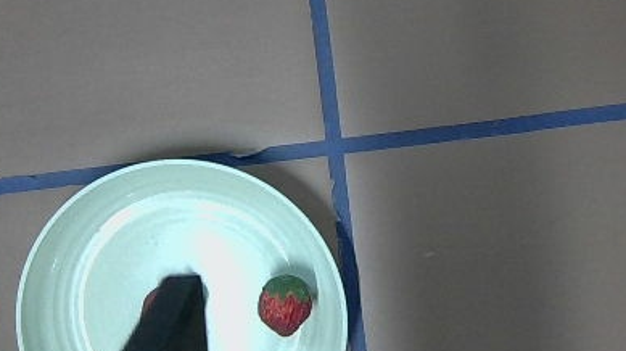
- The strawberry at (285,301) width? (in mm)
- It's about 32 mm across.
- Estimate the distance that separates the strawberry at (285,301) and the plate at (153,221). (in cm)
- It's about 9.6 cm.
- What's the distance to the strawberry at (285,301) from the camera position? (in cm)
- Somewhere near 43.7 cm.
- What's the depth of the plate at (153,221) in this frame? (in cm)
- That's 45.8 cm.
